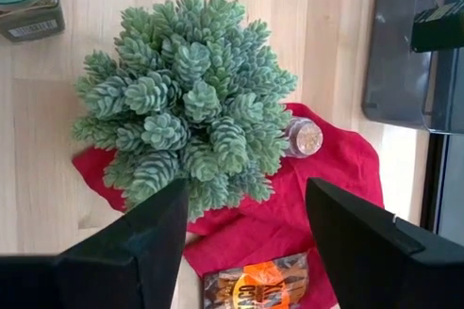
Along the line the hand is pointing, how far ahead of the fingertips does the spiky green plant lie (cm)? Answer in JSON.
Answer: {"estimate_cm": 6.6}
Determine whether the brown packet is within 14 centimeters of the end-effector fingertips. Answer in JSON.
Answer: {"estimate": false}
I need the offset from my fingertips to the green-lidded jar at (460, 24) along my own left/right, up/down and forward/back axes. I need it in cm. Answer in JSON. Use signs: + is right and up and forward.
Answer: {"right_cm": 26.3, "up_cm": 5.8, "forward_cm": 26.9}
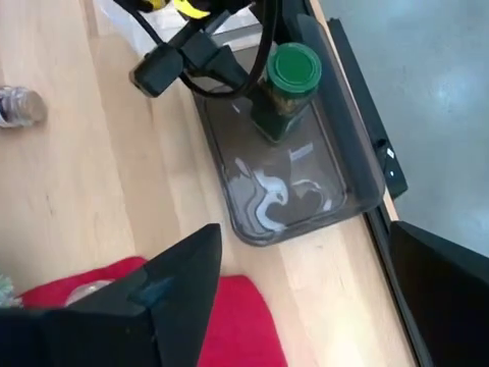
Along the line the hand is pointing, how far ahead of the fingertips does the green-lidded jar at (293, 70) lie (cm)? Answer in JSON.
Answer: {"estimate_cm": 19.0}
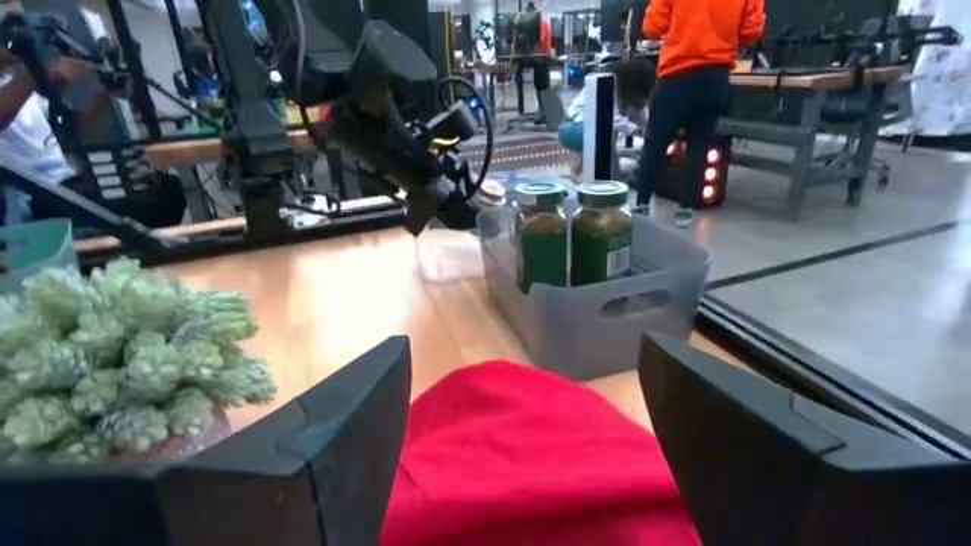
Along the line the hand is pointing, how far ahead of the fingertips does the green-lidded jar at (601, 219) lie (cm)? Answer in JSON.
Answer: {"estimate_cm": 33.7}
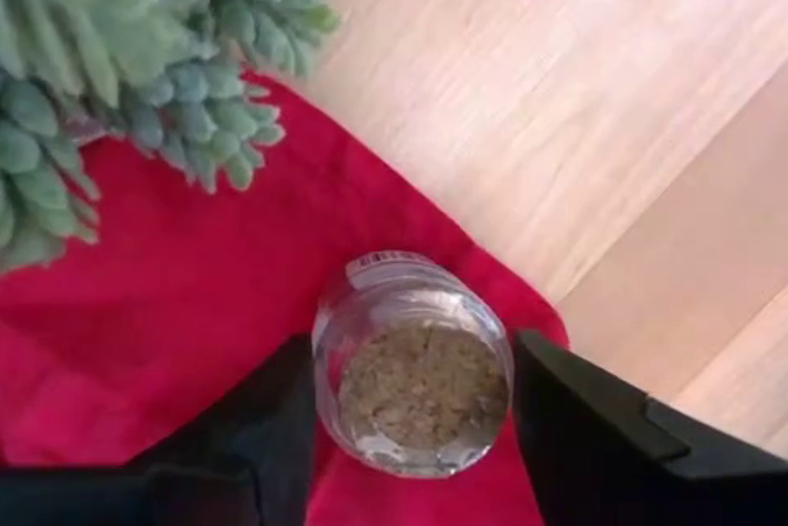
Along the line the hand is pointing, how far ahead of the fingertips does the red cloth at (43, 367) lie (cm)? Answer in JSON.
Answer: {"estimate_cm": 1.3}
